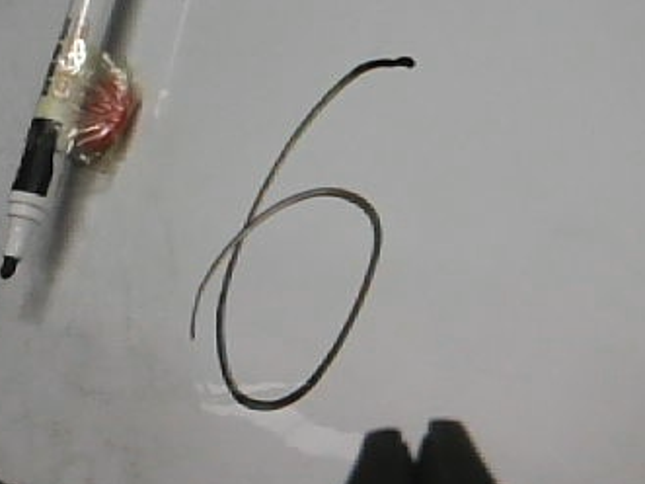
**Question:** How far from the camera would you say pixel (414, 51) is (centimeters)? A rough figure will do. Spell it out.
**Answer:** thirty-one centimetres

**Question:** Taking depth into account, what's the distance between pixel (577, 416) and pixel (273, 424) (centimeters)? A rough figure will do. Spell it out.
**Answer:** ten centimetres

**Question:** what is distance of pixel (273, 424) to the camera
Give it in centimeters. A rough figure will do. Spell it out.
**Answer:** thirty centimetres

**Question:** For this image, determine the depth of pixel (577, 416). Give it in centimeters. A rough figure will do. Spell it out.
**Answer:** twenty-five centimetres

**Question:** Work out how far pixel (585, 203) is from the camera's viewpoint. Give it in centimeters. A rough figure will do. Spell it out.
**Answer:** twenty-six centimetres

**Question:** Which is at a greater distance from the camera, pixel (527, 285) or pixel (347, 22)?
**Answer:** pixel (347, 22)

